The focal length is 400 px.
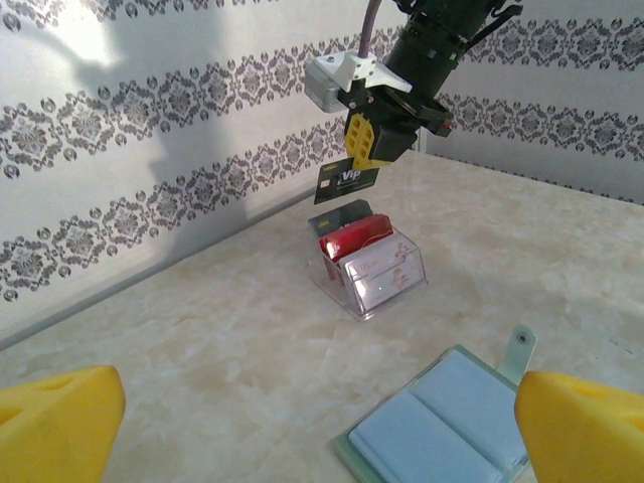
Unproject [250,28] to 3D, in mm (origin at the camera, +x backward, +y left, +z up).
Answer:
(-556, 92, 306)

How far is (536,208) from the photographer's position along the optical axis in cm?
60.4

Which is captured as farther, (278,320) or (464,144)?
(464,144)

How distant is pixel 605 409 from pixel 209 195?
57.9 centimetres

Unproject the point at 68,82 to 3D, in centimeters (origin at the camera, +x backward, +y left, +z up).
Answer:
(-43.0, 27.0, 17.9)

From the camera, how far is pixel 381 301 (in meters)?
0.445

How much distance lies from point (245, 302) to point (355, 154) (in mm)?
217

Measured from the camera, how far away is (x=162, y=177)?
0.538 m

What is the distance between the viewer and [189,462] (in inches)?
12.50

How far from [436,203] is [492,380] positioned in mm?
358

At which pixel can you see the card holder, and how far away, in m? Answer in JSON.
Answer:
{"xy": [453, 423], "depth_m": 0.314}

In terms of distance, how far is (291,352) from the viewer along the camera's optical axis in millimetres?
407

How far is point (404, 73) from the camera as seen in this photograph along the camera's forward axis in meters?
0.349

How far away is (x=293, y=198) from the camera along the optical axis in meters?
0.719

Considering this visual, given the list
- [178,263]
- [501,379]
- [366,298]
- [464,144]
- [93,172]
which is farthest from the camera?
[464,144]

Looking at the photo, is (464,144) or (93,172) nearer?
(93,172)

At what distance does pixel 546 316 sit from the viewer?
1.372 feet

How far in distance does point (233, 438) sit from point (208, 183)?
374mm

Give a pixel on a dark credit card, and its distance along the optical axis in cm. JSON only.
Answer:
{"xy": [345, 181], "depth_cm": 43.4}
